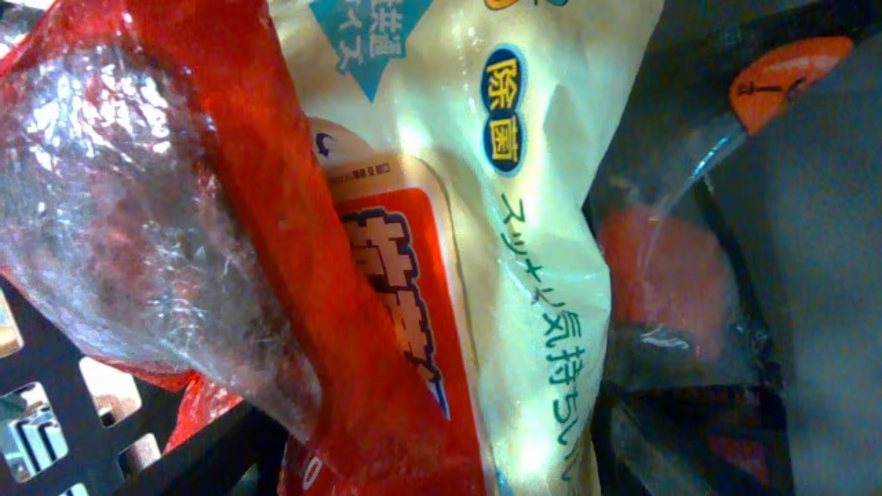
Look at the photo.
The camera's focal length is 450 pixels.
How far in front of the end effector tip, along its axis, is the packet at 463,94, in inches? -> 0.3
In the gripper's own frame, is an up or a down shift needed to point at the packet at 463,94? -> up
